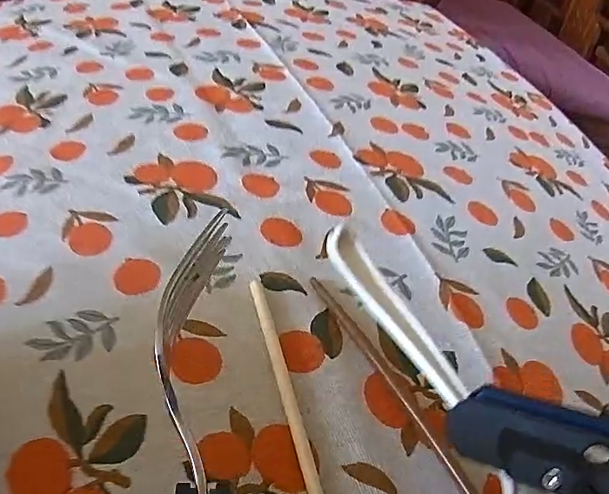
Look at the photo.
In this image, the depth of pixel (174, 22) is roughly 45.1 centimetres.
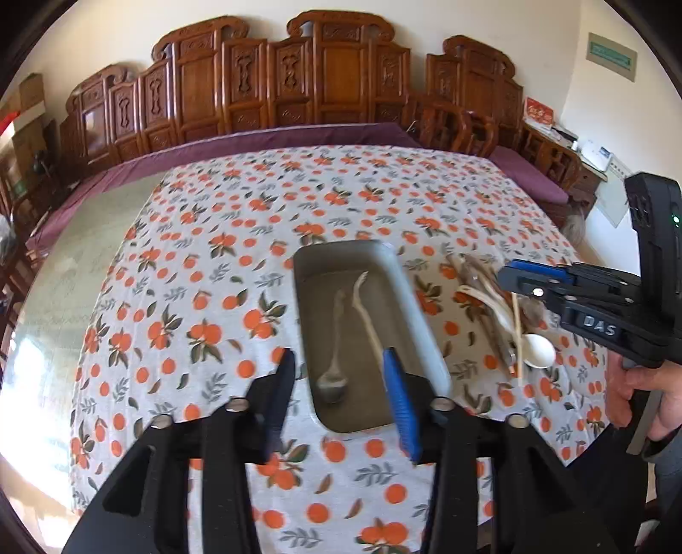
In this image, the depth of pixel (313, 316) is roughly 30.6 centimetres.
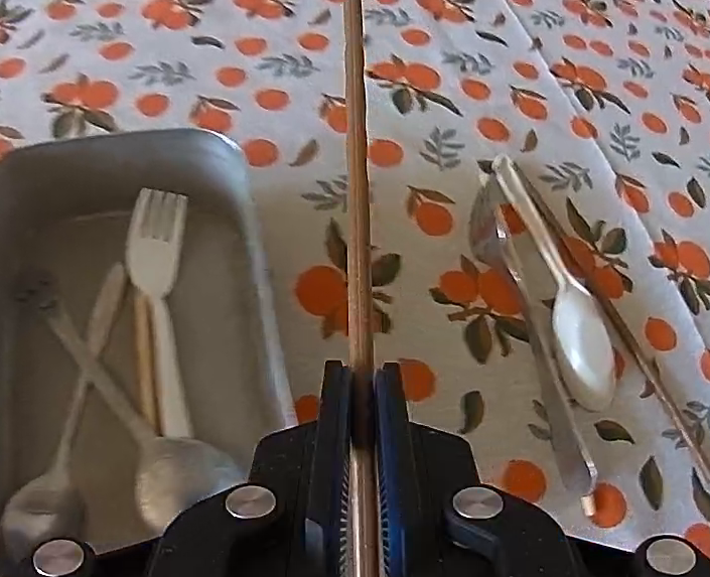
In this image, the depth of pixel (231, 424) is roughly 25.1 centimetres.
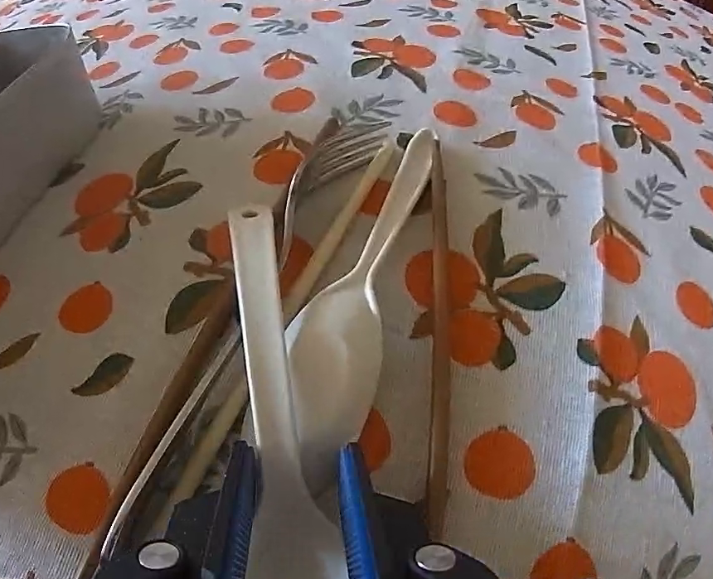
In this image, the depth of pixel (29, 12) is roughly 36.9 centimetres.
